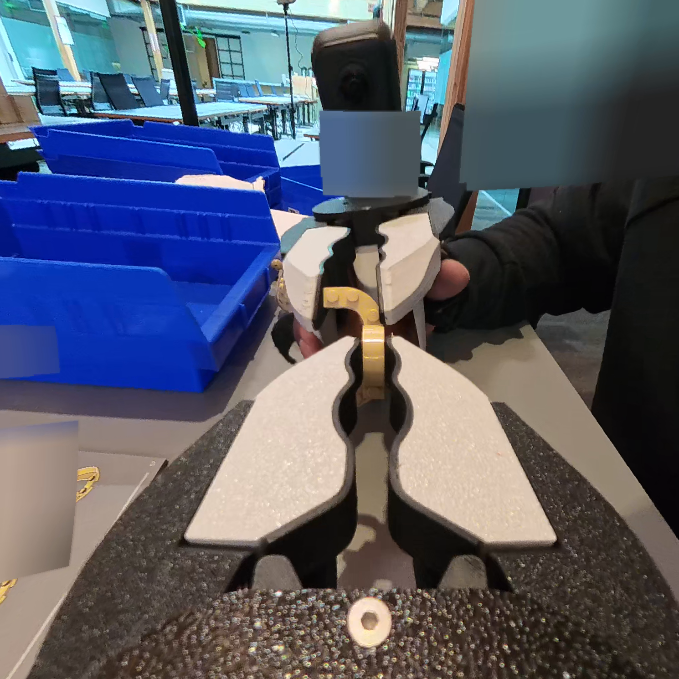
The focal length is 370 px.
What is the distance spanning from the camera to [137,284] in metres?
0.227

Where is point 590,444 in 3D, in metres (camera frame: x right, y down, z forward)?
(0.180, 0.075, 0.238)

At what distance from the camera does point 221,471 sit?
7.6 centimetres

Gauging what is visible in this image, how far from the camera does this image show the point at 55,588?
0.168 metres

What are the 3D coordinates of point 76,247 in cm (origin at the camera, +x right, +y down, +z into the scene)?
(-28.2, -9.6, 44.3)

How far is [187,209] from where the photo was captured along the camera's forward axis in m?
0.413

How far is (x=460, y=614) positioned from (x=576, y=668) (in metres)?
0.014

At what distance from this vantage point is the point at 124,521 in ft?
0.220

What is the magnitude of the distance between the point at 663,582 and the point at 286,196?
856mm

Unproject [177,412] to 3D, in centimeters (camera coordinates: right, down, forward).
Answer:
(-11.2, 5.3, 26.8)

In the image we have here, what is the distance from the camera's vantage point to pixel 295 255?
18.1 cm

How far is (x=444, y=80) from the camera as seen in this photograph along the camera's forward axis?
4525 mm

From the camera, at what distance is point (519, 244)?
13.23 inches

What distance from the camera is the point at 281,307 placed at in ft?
1.220

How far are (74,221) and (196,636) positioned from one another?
488 millimetres

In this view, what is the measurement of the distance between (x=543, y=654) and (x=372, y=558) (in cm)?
15.5

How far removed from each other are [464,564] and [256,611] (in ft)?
0.104
